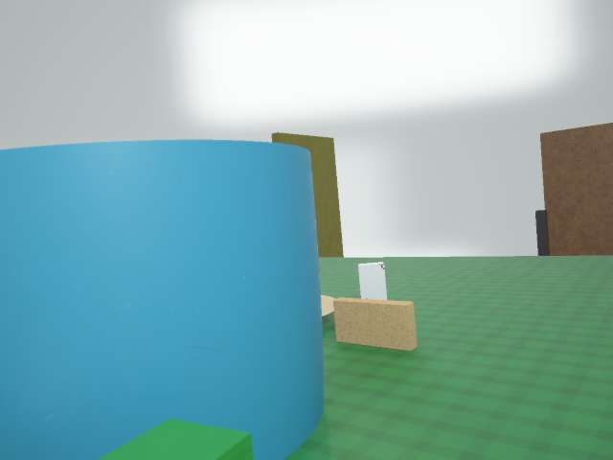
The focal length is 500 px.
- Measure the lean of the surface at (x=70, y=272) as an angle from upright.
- Approx. 1°
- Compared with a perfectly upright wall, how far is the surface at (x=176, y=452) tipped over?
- Approx. 90°
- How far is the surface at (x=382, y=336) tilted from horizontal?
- Approx. 90°
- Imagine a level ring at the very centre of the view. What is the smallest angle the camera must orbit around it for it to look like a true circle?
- Approx. 87°
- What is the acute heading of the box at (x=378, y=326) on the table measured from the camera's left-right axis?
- Approx. 39°
